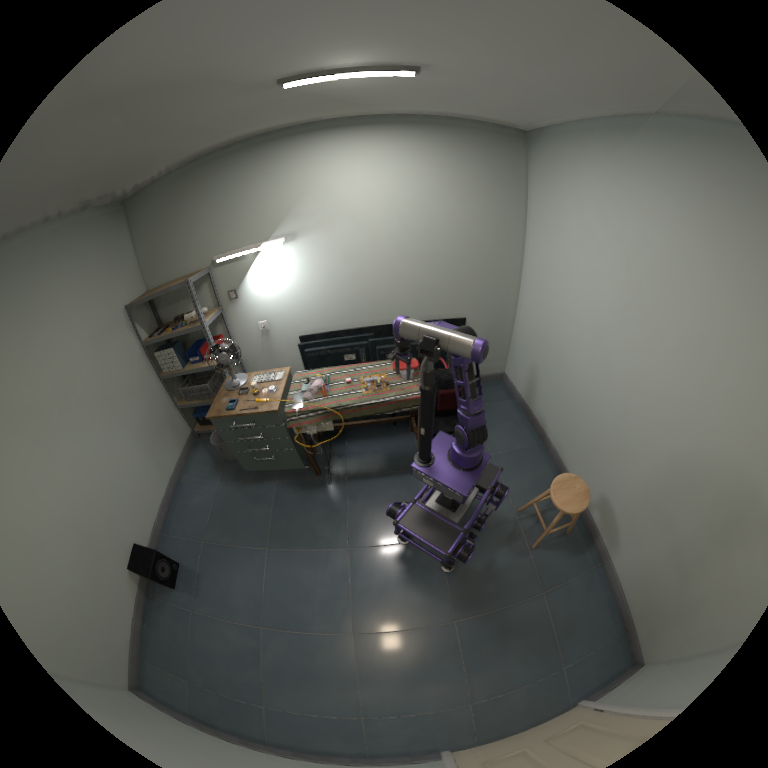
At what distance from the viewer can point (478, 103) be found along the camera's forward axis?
91.9cm

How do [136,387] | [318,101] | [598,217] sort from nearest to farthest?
1. [318,101]
2. [598,217]
3. [136,387]

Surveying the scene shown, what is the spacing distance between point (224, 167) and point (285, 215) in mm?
682

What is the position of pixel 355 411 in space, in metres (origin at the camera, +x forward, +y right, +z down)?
(1.606, -0.172, 0.166)

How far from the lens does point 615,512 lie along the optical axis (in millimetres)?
1129

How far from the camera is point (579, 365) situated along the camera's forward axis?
153.0cm

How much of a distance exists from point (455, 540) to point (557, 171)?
240.5 cm

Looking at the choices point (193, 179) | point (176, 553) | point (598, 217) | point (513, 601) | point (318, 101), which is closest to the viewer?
point (318, 101)

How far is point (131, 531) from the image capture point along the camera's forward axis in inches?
46.79

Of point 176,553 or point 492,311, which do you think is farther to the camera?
point 492,311

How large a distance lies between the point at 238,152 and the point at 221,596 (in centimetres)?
317.6

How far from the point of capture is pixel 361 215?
1697mm

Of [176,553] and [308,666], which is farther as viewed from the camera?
[176,553]

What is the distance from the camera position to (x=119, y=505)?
3.803 feet

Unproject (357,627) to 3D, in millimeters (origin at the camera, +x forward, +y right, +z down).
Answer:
(1116, -157, 1445)

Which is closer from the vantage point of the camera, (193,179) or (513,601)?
(513,601)

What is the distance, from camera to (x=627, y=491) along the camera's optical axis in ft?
3.455

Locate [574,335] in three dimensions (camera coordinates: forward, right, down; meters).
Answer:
(1.540, 1.350, -0.344)

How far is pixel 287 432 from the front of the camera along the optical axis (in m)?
1.735

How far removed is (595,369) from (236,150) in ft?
9.700

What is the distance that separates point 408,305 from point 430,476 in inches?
61.69

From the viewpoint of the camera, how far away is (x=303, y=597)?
4.157ft

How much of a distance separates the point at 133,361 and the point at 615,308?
3.553 meters
